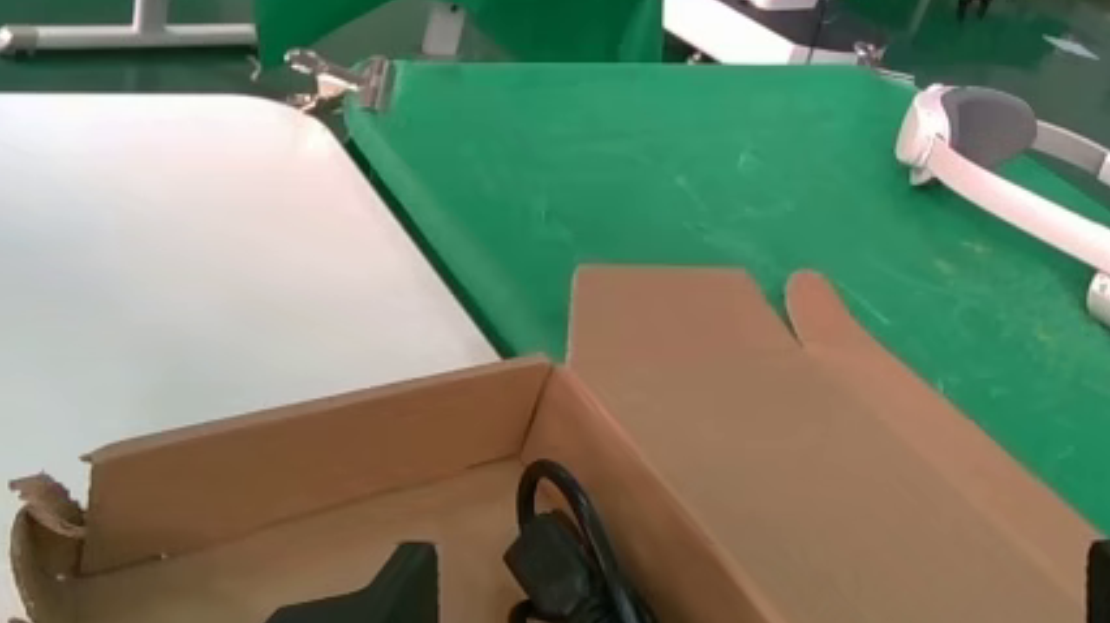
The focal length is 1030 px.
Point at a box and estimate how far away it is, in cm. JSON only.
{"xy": [863, 585], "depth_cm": 39.2}
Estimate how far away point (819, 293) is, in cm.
56.8
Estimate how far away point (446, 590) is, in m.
0.36
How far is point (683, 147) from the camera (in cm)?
72.1
